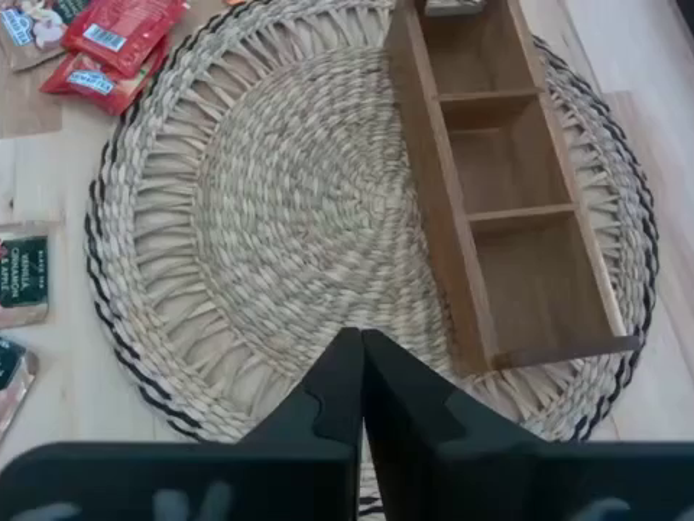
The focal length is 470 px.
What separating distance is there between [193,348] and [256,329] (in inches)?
1.53

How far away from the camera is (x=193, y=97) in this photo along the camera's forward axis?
1.054 ft

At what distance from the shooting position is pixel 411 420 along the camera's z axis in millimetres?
68

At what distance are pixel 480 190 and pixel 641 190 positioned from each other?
12.4cm

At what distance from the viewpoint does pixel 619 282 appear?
0.321 meters

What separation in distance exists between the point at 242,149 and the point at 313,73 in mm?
80

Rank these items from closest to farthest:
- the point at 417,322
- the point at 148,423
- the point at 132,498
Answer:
the point at 132,498 < the point at 148,423 < the point at 417,322

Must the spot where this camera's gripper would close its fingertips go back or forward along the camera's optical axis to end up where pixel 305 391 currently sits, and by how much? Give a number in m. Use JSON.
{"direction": "back", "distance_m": 0.036}

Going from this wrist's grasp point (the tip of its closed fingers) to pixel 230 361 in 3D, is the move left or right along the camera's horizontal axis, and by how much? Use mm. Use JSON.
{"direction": "left", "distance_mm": 72}

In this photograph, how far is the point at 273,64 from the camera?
33.8 centimetres

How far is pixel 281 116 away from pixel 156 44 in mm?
102

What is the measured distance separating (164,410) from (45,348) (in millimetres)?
81

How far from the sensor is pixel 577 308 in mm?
279

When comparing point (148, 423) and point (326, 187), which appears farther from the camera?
point (326, 187)

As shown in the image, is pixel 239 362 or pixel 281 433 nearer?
pixel 281 433

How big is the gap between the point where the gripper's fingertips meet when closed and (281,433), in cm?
5.1

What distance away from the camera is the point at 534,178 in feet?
1.007

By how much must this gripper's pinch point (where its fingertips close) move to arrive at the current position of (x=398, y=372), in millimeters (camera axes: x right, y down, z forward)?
(6, 0, -28)

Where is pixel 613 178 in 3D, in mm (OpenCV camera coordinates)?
(189, -58, 346)

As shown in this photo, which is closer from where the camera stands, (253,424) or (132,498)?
(132,498)

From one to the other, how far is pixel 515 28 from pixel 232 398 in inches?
11.42

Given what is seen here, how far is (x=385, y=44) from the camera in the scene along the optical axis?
35.2 centimetres

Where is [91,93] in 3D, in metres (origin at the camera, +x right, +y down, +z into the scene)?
(-0.171, -0.112, 0.303)

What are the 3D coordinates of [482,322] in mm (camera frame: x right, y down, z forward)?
(70, 32, 250)

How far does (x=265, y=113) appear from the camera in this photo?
32.6 cm

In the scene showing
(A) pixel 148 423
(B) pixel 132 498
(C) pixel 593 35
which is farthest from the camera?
(C) pixel 593 35

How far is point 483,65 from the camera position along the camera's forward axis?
343 millimetres
